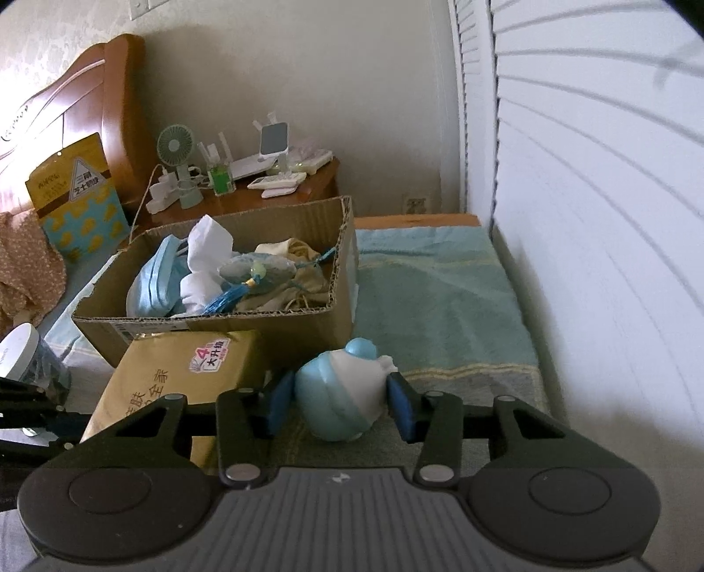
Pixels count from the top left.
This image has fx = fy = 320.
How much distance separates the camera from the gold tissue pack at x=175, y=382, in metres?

0.151 m from the camera.

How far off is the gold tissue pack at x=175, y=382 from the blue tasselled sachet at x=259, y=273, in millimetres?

They're about 78 mm apart.

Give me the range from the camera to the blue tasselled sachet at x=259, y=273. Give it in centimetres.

About 18.7 cm from the camera.

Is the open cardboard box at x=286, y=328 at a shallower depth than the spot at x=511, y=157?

yes

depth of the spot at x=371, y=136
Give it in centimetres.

Looks like 79.1 cm.

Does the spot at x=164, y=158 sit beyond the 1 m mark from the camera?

no

